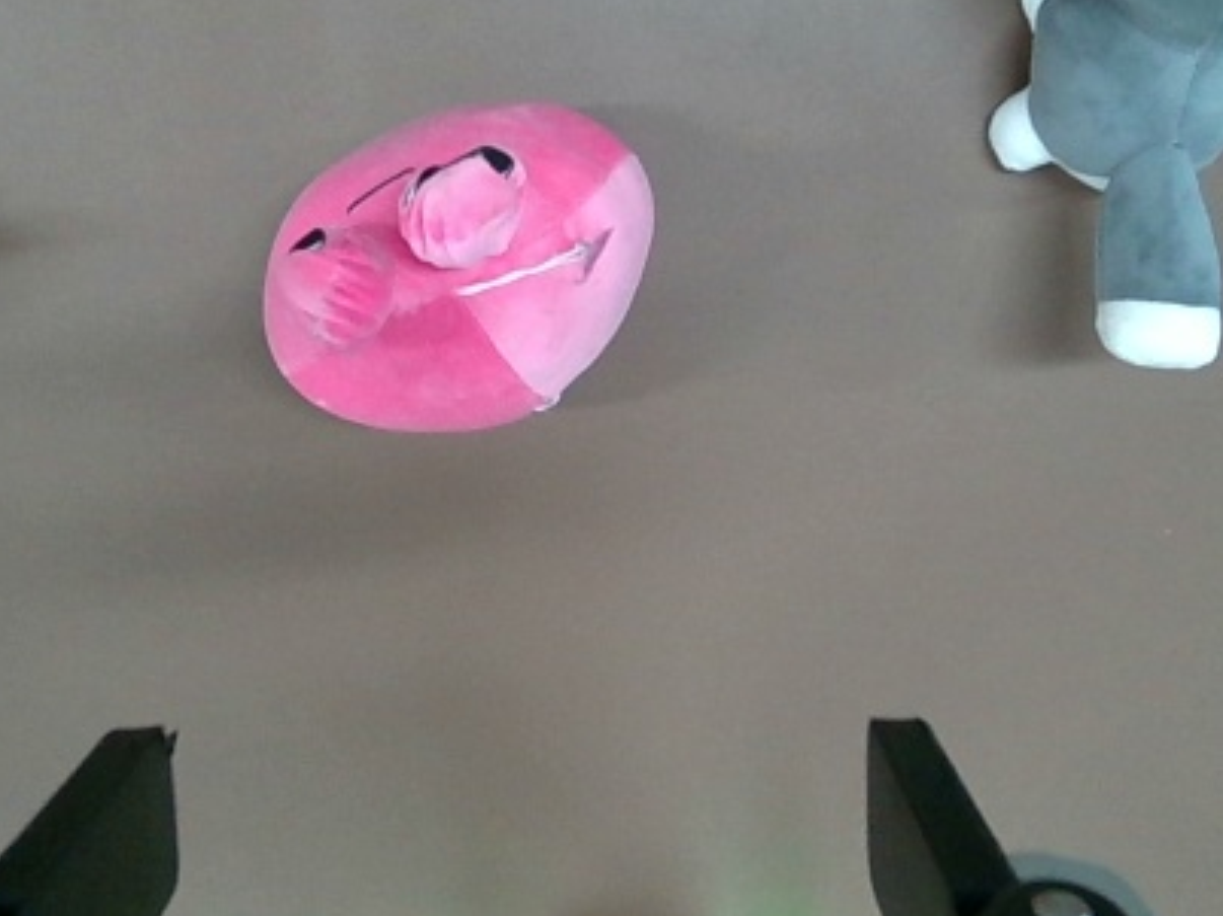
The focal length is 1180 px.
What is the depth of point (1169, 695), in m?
0.68
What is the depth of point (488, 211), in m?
0.44
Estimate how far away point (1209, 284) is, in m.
0.51
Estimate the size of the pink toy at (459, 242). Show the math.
Actual span ~ 14.4 cm
Endpoints: (459, 111), (459, 430)
Span in the image = 430 - 111 = 319 px
